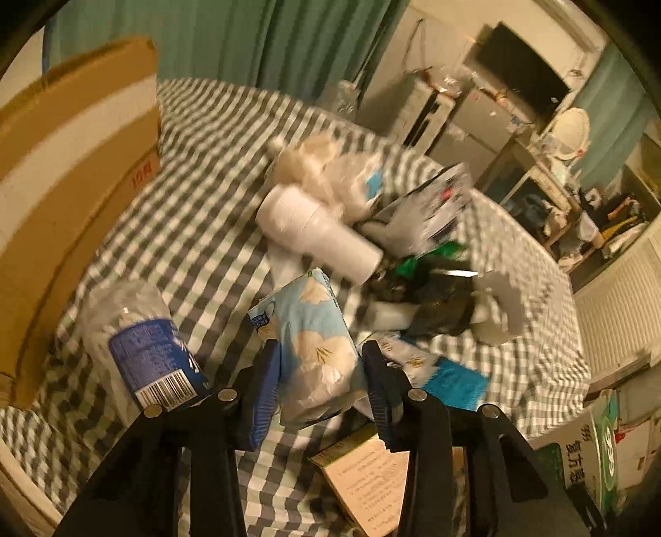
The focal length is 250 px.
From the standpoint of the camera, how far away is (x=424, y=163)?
338 mm

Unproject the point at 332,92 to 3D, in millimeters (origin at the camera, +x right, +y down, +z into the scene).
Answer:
(64, -1060, 1125)

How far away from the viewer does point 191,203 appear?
0.697 ft

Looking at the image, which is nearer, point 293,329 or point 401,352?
point 293,329

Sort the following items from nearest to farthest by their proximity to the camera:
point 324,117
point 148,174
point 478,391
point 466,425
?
point 466,425
point 478,391
point 148,174
point 324,117

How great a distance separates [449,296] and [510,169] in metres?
1.87

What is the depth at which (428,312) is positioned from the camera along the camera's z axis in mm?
191

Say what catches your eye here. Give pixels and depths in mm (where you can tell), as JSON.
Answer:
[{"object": "cardboard box", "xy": [70, 198]}, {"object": "green wrapper", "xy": [409, 267], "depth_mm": 196}, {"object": "white bottle", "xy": [318, 231], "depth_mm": 195}, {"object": "light blue flowered tissue pack", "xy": [310, 331], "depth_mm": 112}, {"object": "checked bedspread", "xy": [198, 165], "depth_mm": 234}, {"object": "black packet", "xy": [442, 306], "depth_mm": 187}]

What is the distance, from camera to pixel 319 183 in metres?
0.20

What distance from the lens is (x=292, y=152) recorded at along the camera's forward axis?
0.21 metres

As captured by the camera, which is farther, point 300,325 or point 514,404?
point 514,404

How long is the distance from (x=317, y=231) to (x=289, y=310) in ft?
0.30

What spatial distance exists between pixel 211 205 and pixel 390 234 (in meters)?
0.17

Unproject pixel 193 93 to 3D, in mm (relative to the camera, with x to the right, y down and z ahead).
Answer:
(-203, -301, 282)

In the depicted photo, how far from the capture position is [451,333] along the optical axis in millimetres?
197

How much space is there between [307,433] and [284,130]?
335mm

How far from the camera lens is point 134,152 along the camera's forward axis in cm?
15.6

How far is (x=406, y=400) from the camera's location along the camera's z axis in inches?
2.93
